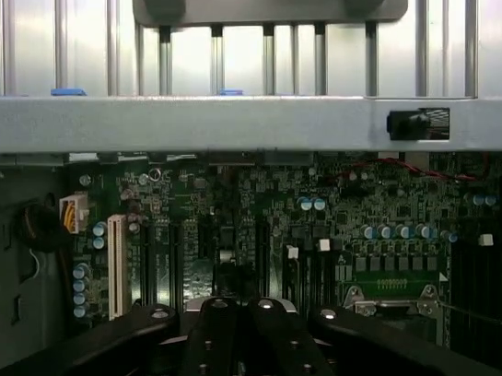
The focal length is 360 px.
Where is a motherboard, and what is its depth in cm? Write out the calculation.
Location: (356, 231)
Edge pixels: (74, 249), (450, 249)
Span in pixels = 450 - 74 = 376 px
True span: about 27.2 cm
Depth = focal length * true span / span in pixels = 360 * 27.2 / 376 = 26.0 cm
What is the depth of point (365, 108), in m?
0.109
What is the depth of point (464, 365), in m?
0.077
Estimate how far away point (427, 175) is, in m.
0.261
